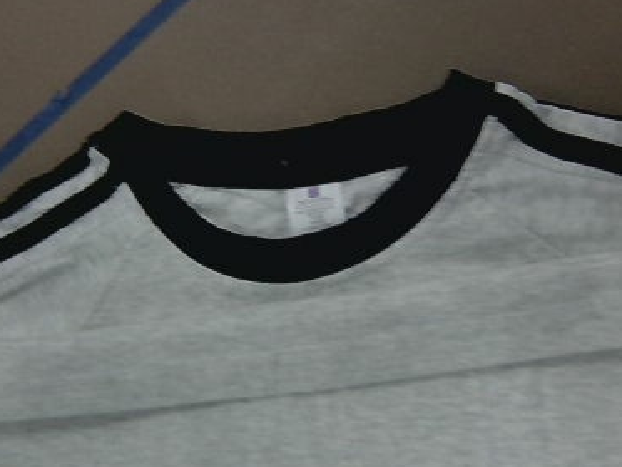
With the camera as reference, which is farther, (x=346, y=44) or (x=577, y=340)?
(x=346, y=44)

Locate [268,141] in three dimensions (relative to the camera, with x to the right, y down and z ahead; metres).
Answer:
(-0.020, -0.043, 0.363)

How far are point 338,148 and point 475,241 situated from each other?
7.6 cm

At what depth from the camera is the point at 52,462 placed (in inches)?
14.23

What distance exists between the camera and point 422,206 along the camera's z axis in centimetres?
34.3

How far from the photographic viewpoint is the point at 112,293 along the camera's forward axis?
36.8 centimetres

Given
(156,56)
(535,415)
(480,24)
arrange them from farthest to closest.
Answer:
1. (156,56)
2. (480,24)
3. (535,415)

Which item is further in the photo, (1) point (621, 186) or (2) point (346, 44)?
(2) point (346, 44)

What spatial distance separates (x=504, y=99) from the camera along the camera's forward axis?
341 mm

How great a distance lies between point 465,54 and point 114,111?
173 mm

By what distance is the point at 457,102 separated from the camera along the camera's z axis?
0.346 m

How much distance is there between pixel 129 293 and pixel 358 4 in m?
0.175

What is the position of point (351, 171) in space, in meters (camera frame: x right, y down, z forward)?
(0.019, -0.028, 0.354)

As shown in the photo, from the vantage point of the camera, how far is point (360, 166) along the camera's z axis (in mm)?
353

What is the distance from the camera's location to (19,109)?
393 millimetres

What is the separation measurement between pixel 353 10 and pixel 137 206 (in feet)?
0.457

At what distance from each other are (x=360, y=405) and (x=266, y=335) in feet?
0.168

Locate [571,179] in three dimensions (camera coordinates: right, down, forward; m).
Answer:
(0.112, -0.023, 0.333)

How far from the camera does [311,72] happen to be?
365 mm

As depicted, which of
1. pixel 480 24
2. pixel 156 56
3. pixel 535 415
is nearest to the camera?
pixel 535 415

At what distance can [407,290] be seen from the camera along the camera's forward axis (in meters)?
0.342

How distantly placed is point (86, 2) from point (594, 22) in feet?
0.817
